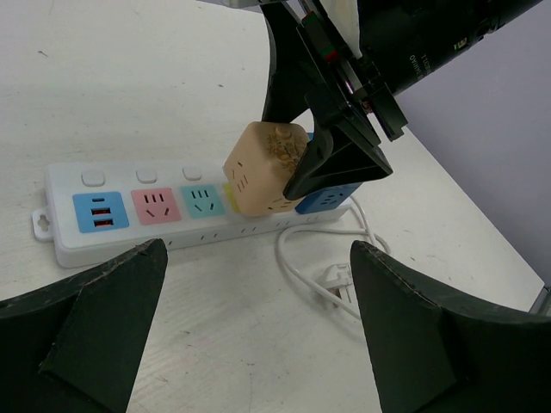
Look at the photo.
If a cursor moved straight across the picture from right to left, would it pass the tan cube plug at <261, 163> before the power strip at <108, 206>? yes
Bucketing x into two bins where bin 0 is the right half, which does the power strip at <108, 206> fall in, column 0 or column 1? column 1
